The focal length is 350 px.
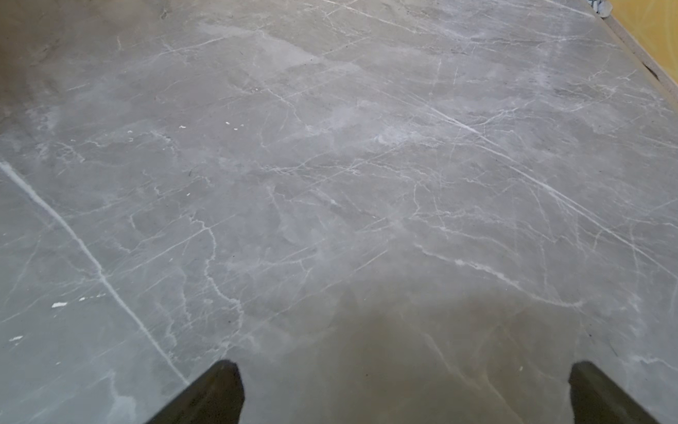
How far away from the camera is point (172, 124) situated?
0.26m

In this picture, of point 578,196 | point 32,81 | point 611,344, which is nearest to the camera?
point 611,344

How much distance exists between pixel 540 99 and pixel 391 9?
17.0cm

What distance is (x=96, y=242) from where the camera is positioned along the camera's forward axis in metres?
0.21

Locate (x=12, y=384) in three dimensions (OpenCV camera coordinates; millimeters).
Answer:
(-131, 64, 175)

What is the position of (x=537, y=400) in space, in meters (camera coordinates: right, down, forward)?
(0.083, 0.073, 0.138)

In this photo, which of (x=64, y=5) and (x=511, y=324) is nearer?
(x=511, y=324)

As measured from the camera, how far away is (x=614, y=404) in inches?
2.77

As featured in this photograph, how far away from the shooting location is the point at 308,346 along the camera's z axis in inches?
6.45

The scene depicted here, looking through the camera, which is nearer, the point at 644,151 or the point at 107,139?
the point at 644,151

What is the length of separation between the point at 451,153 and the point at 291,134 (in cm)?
10.7

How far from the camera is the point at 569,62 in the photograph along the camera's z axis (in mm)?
254

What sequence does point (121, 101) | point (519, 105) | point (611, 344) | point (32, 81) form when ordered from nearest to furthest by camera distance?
point (611, 344) → point (519, 105) → point (121, 101) → point (32, 81)

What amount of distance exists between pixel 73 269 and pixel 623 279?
0.28 meters

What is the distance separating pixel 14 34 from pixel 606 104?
1.607 feet

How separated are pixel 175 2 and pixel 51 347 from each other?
303 millimetres

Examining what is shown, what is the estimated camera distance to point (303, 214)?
20.3 centimetres

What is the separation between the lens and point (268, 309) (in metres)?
0.18

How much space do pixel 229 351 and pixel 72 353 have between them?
6.7cm

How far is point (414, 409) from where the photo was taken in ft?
0.47

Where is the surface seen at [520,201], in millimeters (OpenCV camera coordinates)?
(107, -6, 189)

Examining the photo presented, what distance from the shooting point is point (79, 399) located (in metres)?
0.17

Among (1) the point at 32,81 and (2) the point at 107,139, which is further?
(1) the point at 32,81
